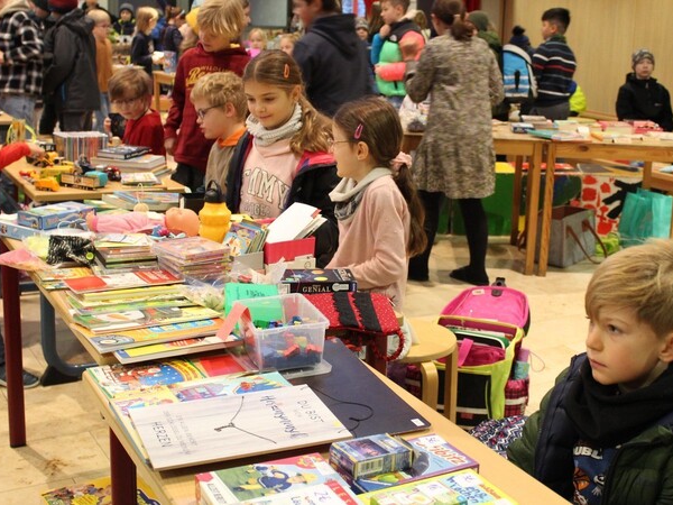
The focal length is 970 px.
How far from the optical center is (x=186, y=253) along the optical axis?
2888mm

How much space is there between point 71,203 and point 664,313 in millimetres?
2424

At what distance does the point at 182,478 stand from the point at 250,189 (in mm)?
2207

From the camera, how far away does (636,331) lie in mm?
1921

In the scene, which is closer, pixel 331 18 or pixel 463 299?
pixel 463 299

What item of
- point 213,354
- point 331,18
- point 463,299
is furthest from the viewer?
point 331,18

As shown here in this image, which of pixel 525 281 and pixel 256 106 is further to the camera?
pixel 525 281

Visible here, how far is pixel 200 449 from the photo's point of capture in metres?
1.80

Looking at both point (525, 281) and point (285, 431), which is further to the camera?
point (525, 281)

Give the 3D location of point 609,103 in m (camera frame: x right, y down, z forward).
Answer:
(3.61, -1.96, 12.71)

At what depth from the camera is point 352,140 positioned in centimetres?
327

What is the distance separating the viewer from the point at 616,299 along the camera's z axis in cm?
192

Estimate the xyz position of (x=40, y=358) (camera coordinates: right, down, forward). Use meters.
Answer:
(-1.39, 0.50, 4.60)

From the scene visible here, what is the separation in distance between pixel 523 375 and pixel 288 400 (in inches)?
72.3

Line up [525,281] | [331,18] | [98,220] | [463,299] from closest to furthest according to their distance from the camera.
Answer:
1. [98,220]
2. [463,299]
3. [331,18]
4. [525,281]

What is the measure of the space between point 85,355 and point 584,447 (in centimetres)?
308

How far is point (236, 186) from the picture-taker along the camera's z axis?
3.95 meters

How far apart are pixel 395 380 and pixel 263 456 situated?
158 centimetres

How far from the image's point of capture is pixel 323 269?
2803 millimetres

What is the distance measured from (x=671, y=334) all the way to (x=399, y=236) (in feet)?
4.63

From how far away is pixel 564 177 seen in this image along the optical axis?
6995mm

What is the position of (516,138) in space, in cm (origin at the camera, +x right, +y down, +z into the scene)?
(115, -73, 616)

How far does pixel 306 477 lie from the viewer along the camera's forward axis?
67.1 inches
